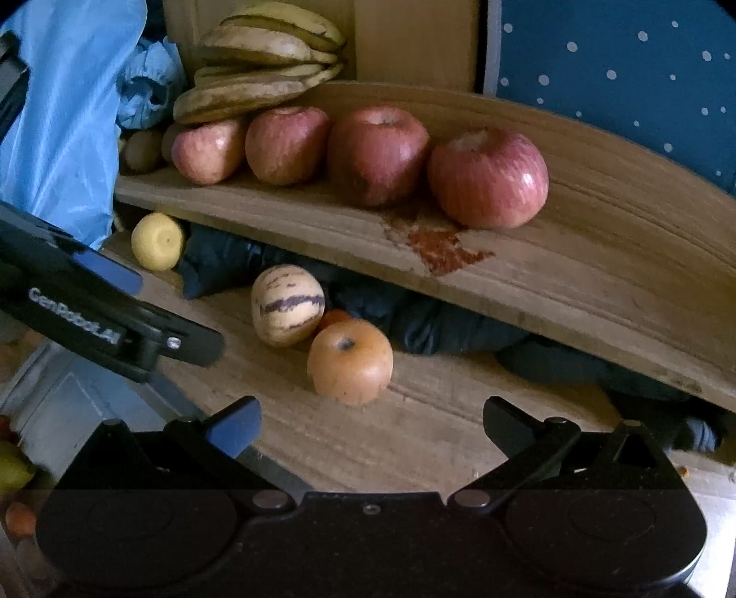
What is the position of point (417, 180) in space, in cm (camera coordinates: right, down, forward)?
(2.8, -8.2, 19.6)

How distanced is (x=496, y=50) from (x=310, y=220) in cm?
17.4

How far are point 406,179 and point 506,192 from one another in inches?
2.36

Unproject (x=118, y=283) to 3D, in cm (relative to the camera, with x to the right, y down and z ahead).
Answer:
(-17.1, -2.2, 18.6)

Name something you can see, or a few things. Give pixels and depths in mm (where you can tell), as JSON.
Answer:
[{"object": "yellow fruit", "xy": [158, 241], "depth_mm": 255}, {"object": "cream striped fruit", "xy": [287, 303], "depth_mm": 195}, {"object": "orange fruit", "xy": [349, 361], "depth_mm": 176}, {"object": "metal tray", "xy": [69, 405]}]

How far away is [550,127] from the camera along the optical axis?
6.91 inches

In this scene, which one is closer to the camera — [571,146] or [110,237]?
[571,146]

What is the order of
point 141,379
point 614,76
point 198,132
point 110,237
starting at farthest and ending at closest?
point 110,237, point 198,132, point 614,76, point 141,379

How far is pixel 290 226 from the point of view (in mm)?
209

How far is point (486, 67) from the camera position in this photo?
181 mm

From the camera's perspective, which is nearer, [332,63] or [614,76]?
[614,76]

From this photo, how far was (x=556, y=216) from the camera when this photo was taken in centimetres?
20.5

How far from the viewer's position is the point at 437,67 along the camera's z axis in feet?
0.630

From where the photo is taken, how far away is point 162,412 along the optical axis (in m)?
0.187

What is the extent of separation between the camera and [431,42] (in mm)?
180

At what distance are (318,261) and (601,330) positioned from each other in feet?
0.556

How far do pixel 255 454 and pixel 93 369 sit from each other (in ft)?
0.573

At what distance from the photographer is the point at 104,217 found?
0.296 m
